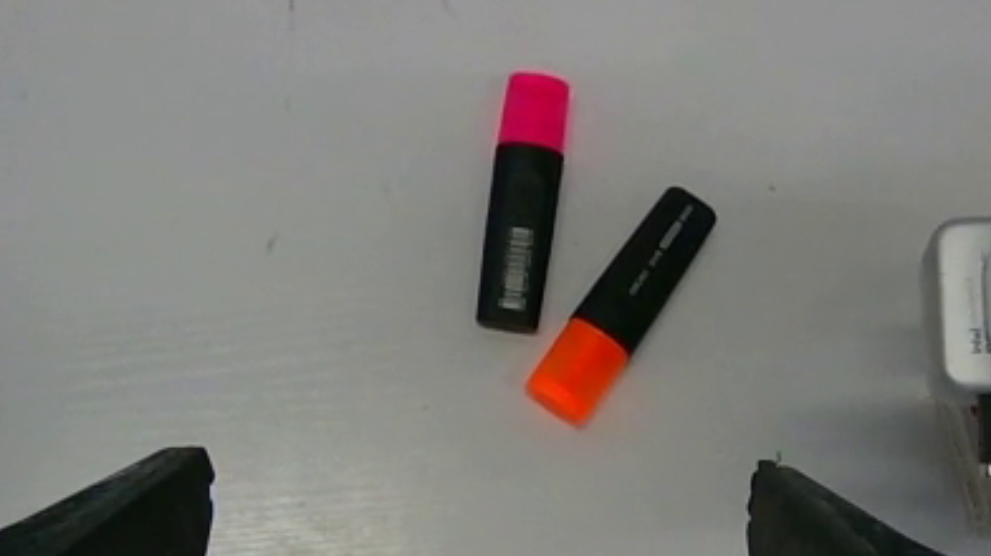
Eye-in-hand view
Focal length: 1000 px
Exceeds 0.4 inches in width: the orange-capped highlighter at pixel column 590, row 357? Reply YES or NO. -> YES
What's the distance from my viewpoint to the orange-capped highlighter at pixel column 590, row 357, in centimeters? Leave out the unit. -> 36.6
